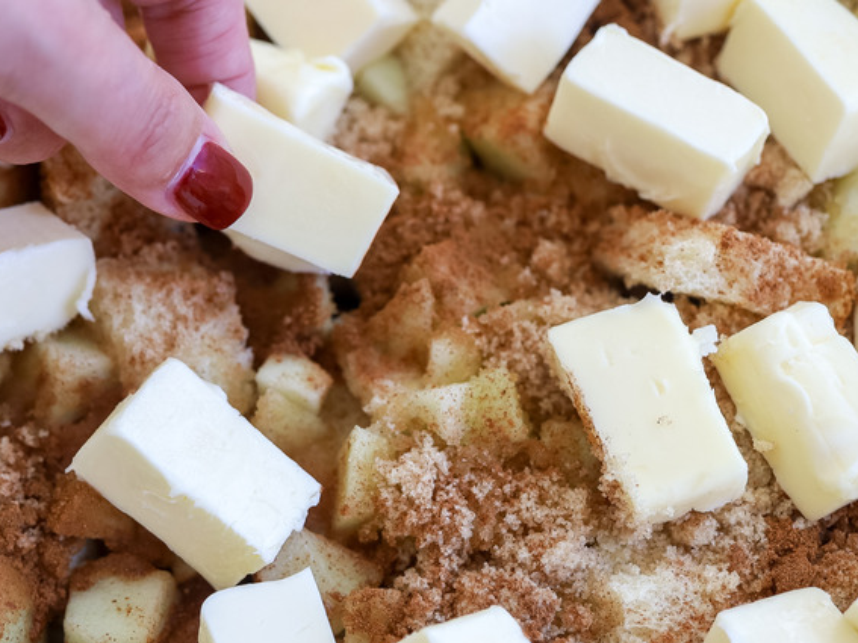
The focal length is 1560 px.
Prompt: The pale yellow butter cube located at x=651, y=407 — real length?
Response: 3.3 centimetres.

Prompt: Hey, how wide's the pale yellow butter cube located at x=651, y=407?
Response: 1.9 centimetres.

Prompt: Okay, and how long is the butter cube located at x=198, y=474?
Response: 3.2 centimetres.

Prompt: Can you tell how far the pale yellow butter cube located at x=651, y=407 is from the camera?
Response: 23.0 centimetres.

